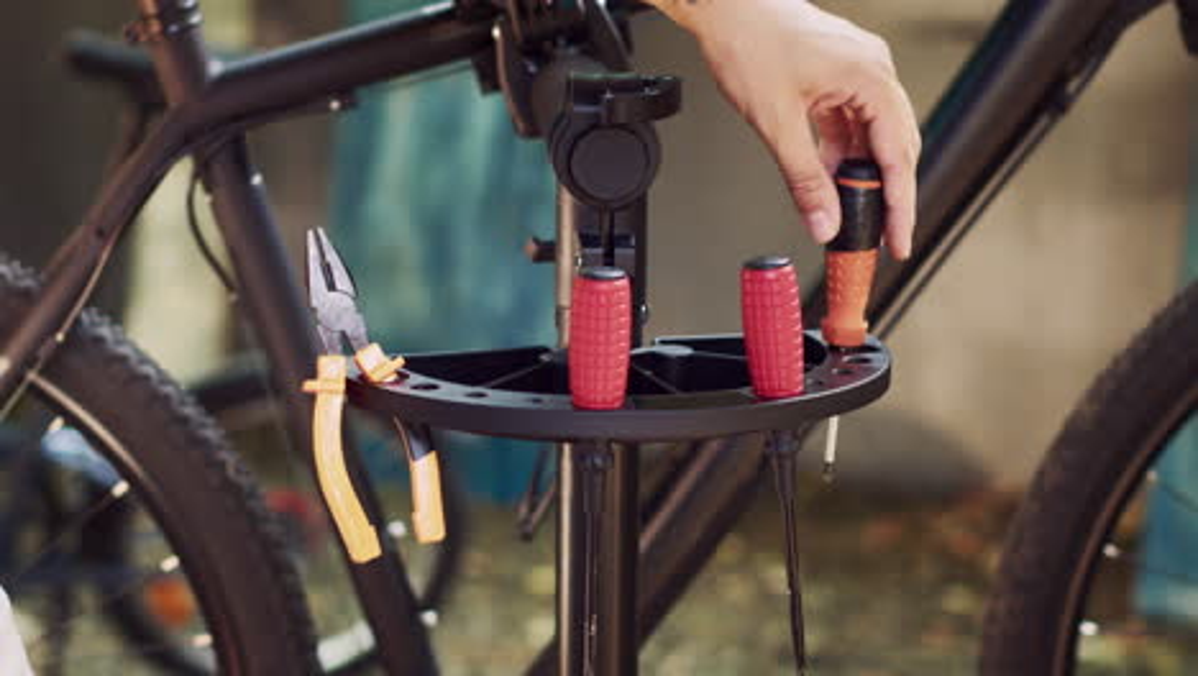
[request] In this picture, how far from the camera is the second red textured grip at column 600, row 339? Round it.
[reply] approximately 1.3 m
[request] What's the camera depth reading for the red textured grip at column 771, row 329? Round it.
[reply] approximately 1.4 m
[request] distance camera the orange handle grip at column 336, row 462
Round it.
[reply] approximately 1.4 m
[request] Tell me how far into the scene the black round tool tray at column 651, row 403 sits, measured from the camera. Round it.
[reply] approximately 1.4 m
[request] How far apart are the pliers at column 334, row 403 and the screwdriver at column 851, row 267 in real space, point to point? Round it.
[reply] approximately 0.3 m
